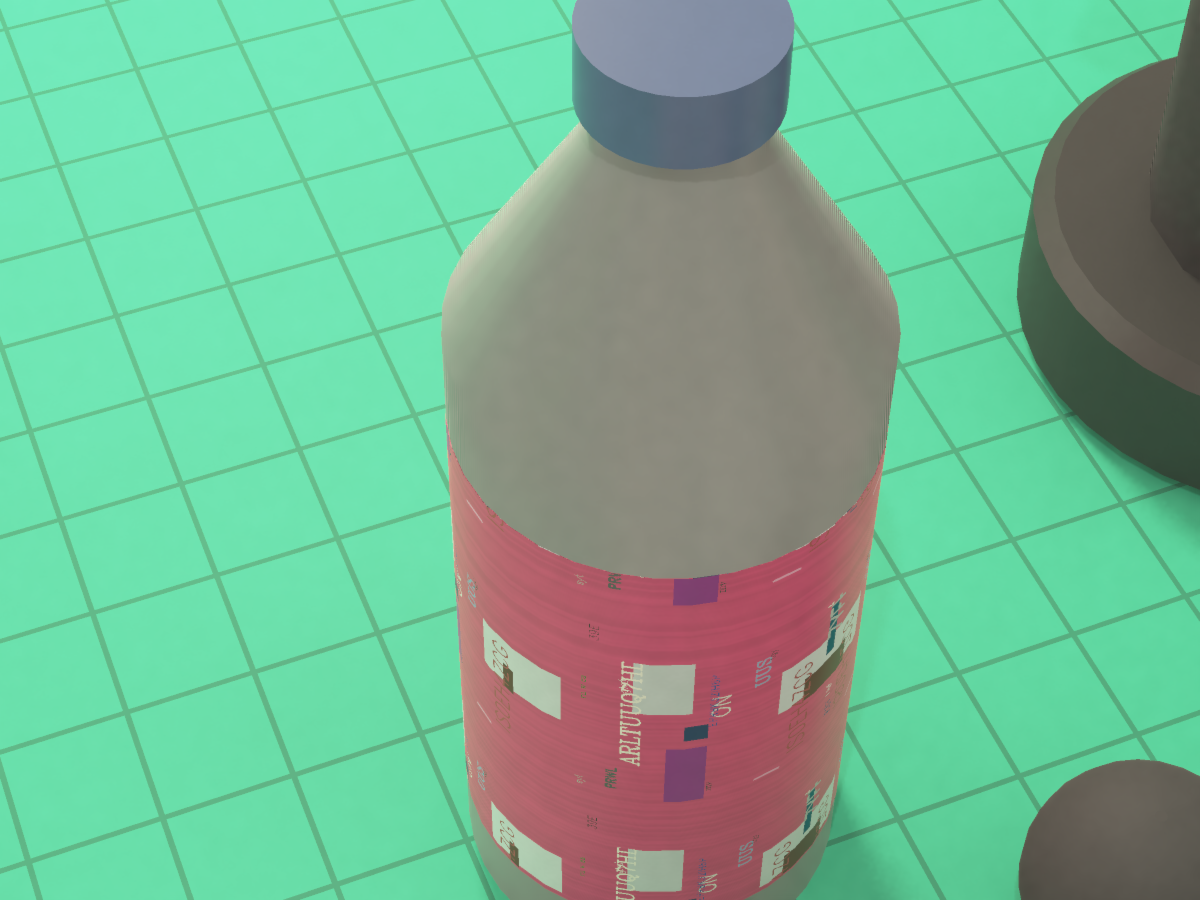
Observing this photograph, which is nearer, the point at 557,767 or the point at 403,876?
the point at 557,767

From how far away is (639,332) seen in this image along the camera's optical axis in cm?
36.0

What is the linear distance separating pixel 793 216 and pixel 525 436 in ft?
0.16

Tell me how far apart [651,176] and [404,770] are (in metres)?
0.18

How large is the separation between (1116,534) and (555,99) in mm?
178

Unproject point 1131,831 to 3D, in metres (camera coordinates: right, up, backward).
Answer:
(0.091, -0.065, -0.440)

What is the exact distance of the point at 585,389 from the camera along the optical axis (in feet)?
1.20

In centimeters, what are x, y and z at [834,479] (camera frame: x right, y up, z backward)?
(3.5, -0.4, -38.0)

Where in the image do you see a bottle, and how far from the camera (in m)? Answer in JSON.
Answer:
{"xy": [664, 475], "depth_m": 0.367}

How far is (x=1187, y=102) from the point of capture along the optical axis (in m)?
0.52

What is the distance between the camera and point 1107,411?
0.54 m

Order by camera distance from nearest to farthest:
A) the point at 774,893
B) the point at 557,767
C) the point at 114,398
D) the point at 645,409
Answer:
1. the point at 645,409
2. the point at 557,767
3. the point at 774,893
4. the point at 114,398

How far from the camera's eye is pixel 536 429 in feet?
1.22

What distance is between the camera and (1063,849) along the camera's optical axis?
0.45 meters

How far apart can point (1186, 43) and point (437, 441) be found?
0.577 feet

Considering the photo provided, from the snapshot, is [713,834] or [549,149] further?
[549,149]

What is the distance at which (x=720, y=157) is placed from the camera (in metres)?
0.34

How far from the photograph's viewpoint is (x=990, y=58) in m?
0.63
